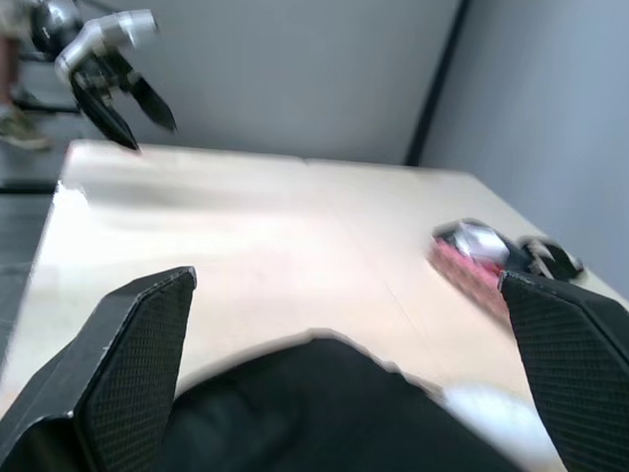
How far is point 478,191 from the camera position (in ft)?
2.926

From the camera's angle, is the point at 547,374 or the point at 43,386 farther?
the point at 547,374

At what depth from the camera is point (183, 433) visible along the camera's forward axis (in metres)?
0.278

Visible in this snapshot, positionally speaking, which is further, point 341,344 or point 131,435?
point 341,344

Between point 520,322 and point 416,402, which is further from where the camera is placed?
point 416,402

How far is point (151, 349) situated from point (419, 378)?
1.279 ft

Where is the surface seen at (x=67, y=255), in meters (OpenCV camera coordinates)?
(-0.261, 0.020, 0.462)

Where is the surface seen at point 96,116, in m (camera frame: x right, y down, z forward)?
(-0.233, -0.127, 0.468)

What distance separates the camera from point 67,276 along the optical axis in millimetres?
436

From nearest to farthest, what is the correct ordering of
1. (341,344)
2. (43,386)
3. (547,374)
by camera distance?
(43,386), (547,374), (341,344)

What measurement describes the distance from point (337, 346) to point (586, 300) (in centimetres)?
32.2

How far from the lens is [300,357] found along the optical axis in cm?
36.3

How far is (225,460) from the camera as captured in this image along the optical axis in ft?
0.899

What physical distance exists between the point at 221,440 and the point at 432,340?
0.889ft

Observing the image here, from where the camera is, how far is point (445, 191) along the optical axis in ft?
2.807

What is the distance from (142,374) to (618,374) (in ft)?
0.245

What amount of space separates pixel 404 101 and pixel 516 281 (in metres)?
0.867

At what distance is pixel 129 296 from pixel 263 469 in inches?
9.48

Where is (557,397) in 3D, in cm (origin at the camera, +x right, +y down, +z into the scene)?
(4.5, 3.0, 8.2)

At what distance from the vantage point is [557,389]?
82 millimetres

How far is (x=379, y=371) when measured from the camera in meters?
0.379

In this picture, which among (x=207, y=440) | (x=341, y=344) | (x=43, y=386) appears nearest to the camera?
(x=43, y=386)

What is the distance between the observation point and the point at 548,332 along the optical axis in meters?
0.085
